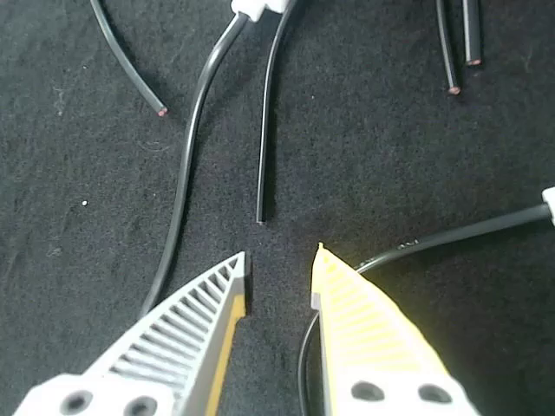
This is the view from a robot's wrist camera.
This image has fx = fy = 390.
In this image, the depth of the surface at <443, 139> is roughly 134mm.
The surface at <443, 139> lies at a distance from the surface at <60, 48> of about 174mm.
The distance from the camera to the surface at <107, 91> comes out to 178mm.
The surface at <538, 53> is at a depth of 127mm.
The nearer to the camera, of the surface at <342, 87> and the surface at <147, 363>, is the surface at <147, 363>.
